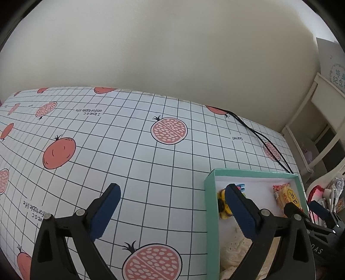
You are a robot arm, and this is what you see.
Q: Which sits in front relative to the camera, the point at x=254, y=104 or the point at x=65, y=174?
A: Looks like the point at x=65, y=174.
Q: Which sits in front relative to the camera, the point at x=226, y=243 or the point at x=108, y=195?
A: Looks like the point at x=108, y=195.
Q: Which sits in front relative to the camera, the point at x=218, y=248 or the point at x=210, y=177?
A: Looks like the point at x=218, y=248.
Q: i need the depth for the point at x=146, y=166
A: Looks like 7.1 inches.
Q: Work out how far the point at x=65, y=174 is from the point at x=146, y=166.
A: It's about 4.9 inches.
